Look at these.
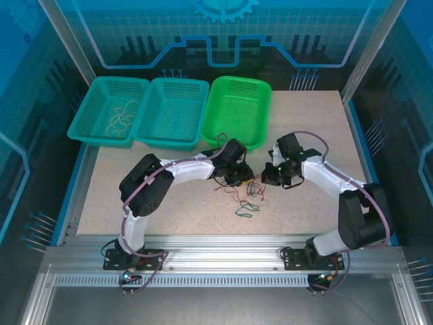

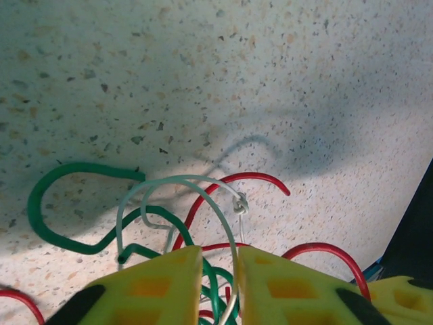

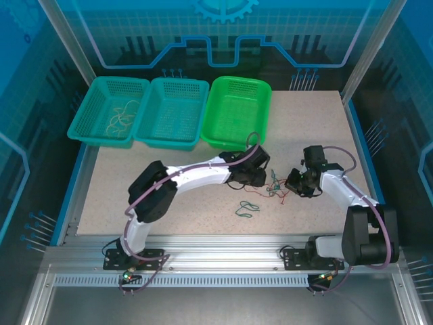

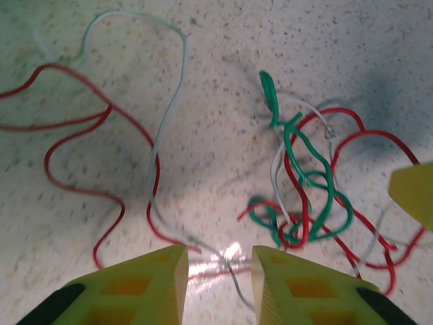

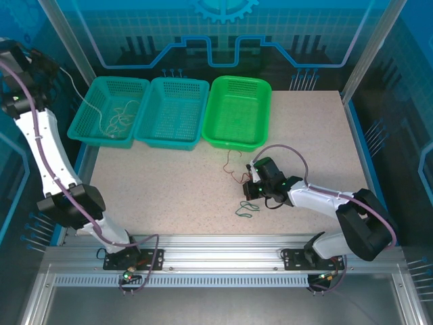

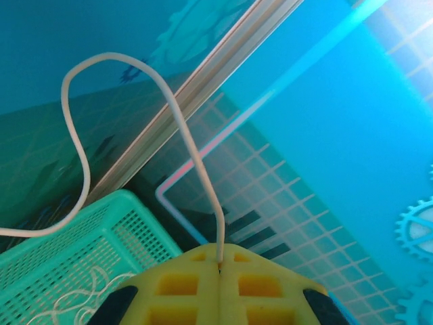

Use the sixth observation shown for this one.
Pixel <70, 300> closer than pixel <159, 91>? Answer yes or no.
No

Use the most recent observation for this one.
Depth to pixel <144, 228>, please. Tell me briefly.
It's 55.5 cm away.

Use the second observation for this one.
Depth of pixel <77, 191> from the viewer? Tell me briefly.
About 8.8 cm.

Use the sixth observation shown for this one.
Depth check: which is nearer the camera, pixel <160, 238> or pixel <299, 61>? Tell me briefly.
Looks like pixel <299, 61>.

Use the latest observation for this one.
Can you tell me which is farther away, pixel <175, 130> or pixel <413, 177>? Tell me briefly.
That would be pixel <175, 130>.

